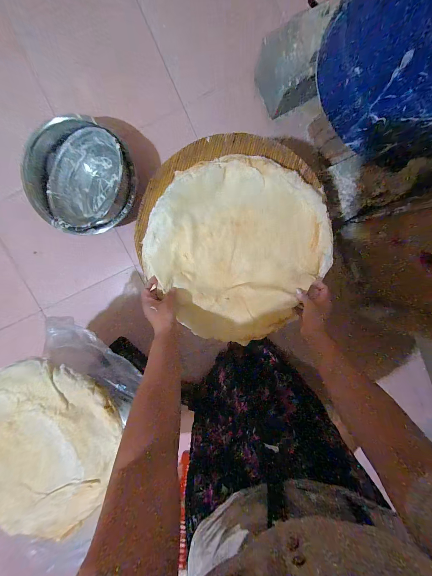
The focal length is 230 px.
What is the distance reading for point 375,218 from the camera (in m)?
0.789

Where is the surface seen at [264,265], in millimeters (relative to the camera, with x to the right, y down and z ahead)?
(123, -58, 580)

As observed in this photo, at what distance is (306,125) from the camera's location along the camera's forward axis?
93.8 centimetres

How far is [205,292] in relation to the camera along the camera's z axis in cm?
57.4

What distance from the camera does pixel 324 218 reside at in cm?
53.8

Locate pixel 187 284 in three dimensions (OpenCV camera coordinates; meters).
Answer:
(-0.070, -0.009, 0.569)

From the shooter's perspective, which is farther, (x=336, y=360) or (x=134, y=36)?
(x=134, y=36)

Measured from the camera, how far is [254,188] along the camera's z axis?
1.744 feet

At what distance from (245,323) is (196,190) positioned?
0.344 metres

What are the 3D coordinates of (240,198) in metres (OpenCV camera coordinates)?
(0.057, -0.211, 0.540)

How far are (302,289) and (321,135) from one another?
767 millimetres

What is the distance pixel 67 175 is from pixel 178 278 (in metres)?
0.775

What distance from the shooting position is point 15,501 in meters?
0.587

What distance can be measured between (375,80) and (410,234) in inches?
16.64

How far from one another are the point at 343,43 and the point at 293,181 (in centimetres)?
40.3

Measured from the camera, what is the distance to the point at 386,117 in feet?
1.957

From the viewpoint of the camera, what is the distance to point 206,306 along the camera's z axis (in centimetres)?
56.4

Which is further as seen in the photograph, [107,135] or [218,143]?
[107,135]

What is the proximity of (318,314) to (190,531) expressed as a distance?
552 millimetres

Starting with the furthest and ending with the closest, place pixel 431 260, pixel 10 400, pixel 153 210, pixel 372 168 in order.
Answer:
pixel 372 168, pixel 431 260, pixel 10 400, pixel 153 210

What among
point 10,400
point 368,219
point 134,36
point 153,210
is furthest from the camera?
point 134,36

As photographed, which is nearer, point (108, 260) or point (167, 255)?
point (167, 255)

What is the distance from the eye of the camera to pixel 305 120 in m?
0.926
